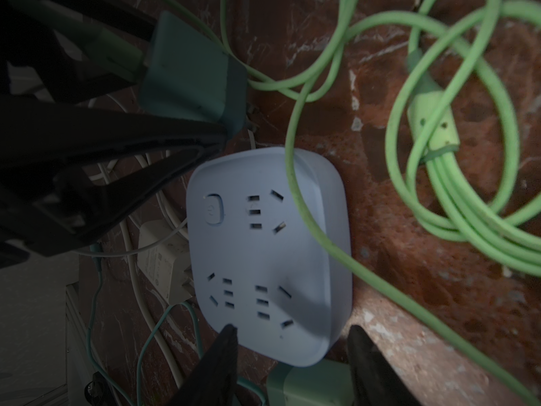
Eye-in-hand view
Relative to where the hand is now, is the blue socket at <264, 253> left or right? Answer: left
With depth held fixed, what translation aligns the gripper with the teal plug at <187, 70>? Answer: 0.044 meters left; 0.092 meters up
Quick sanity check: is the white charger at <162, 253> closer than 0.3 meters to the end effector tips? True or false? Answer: true
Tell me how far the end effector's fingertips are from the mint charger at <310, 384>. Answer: about 0.038 meters
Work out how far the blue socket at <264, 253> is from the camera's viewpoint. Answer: about 0.111 meters
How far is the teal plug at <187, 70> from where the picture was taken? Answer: about 0.101 meters
